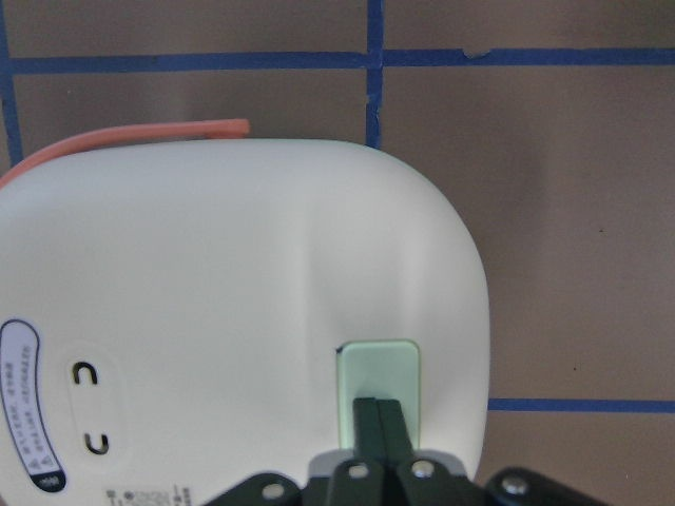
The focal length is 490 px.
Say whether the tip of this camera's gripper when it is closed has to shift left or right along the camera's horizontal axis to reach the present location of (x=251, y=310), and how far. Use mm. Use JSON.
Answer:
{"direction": "left", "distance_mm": 39}

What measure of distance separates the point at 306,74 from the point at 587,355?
272mm

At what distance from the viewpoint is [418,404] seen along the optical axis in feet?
0.504

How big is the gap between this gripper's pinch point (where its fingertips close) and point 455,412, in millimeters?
27

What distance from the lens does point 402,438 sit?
0.434 feet

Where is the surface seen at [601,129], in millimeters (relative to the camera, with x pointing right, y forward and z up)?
(162, 306, 76)

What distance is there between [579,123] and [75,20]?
1.058 ft

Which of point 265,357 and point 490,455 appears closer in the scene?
point 265,357

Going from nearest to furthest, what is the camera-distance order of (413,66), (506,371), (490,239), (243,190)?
(243,190) < (413,66) < (490,239) < (506,371)

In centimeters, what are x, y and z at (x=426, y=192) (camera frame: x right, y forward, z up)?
(2.7, 16.0, 1.9)

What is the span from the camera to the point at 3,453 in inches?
6.44

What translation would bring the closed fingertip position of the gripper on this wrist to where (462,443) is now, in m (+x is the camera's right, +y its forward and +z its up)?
(0.030, 0.007, -0.006)

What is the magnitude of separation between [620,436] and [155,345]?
0.350 m

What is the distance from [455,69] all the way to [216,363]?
236 millimetres

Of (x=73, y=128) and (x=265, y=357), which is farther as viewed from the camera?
(x=73, y=128)

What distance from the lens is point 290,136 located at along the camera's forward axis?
0.315m

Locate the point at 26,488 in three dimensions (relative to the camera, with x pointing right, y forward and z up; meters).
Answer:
(-0.109, 0.166, -0.082)

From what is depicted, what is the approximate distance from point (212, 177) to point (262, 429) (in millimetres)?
82

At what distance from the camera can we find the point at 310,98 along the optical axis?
1.013 feet

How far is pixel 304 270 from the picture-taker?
145 mm

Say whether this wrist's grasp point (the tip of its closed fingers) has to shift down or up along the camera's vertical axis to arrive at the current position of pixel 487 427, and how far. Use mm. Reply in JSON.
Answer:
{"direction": "down", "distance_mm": 71}

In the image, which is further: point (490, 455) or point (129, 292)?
point (490, 455)

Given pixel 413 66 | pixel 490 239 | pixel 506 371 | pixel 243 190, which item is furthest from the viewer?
pixel 506 371

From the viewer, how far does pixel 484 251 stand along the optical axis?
329mm

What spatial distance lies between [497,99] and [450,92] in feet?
0.096

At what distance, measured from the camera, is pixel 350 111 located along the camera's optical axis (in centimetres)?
31.0

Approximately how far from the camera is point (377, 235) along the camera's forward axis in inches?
5.80
